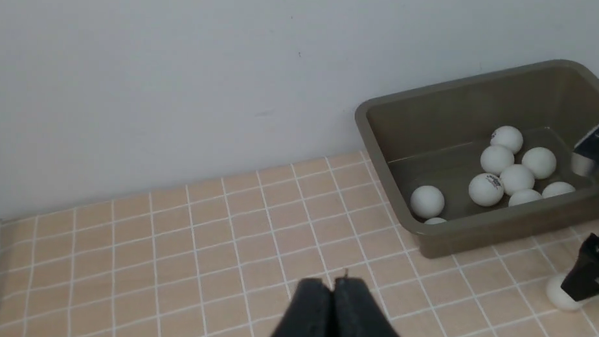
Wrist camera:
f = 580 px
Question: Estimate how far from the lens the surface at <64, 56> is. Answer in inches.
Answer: 25.3 in

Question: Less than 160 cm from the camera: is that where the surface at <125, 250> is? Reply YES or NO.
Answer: YES

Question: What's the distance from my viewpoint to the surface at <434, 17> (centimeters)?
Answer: 68.9 cm

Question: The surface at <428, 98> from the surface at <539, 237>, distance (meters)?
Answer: 0.216 m

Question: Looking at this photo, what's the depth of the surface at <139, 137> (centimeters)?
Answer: 74.2 cm

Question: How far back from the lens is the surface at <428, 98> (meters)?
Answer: 0.741 m

